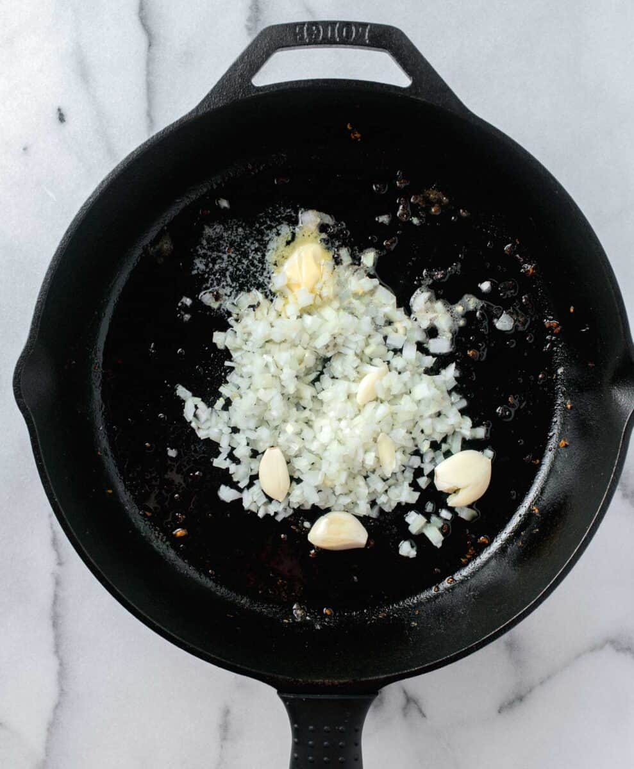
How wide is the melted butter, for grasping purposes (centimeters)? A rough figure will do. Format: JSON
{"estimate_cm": 3}
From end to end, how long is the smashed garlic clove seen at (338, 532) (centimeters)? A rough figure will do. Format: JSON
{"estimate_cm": 3}
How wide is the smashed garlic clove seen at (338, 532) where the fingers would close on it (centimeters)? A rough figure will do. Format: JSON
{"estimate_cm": 2}
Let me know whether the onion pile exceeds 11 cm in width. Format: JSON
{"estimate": true}
